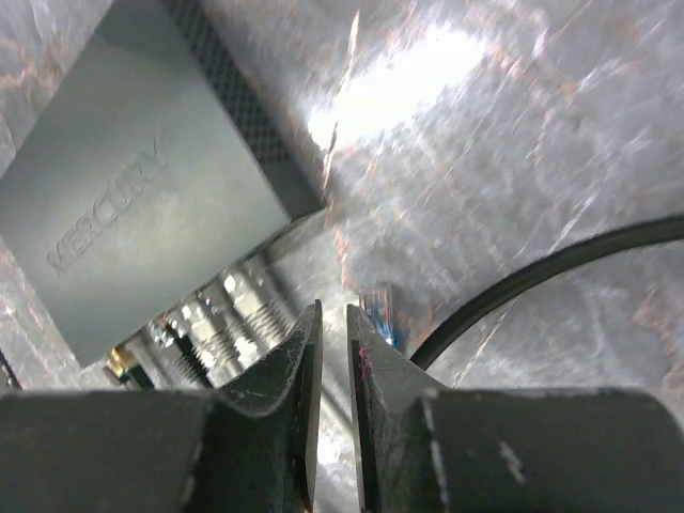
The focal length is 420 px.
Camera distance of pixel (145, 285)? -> 0.177 m or so.
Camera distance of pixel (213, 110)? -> 0.139 m or so.
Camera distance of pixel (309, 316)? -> 0.137 m or so.
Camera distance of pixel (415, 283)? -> 0.153 m or so.
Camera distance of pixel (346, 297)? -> 0.167 m or so.
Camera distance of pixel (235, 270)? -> 0.164 m or so.
